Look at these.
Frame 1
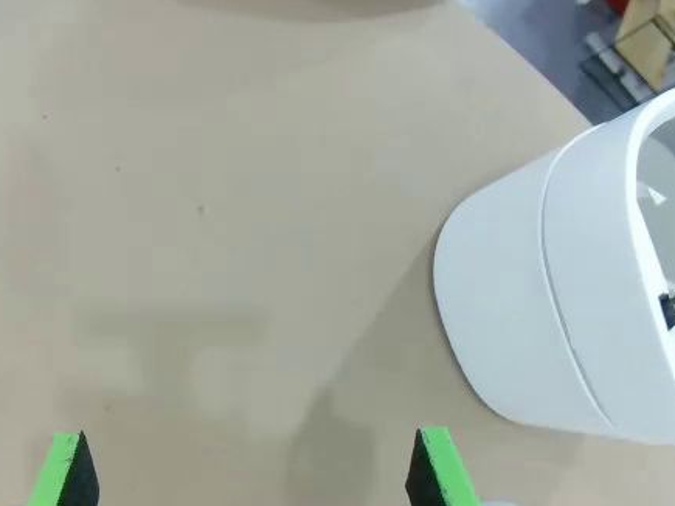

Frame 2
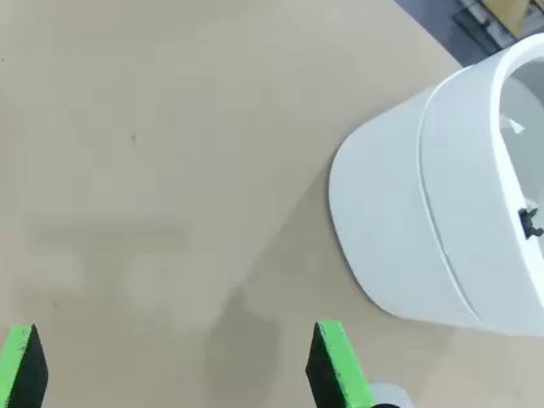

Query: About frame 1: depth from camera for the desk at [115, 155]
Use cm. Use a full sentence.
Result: The z-distance from the camera to the desk at [115, 155] is 24.4 cm.
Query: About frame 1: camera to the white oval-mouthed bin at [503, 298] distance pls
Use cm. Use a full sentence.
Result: Measured from the camera, the white oval-mouthed bin at [503, 298] is 23.0 cm away.
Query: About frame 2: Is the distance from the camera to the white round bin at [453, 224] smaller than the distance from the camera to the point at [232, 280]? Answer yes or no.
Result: Yes.
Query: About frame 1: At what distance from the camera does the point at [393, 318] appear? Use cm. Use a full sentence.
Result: The camera's distance to the point at [393, 318] comes out to 27.1 cm.
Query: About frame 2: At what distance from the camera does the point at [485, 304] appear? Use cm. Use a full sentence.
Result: From the lens, the point at [485, 304] is about 20.0 cm away.
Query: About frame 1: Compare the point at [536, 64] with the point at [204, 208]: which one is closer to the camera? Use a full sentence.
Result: The nearer to the camera, of the point at [536, 64] and the point at [204, 208], is the point at [204, 208].
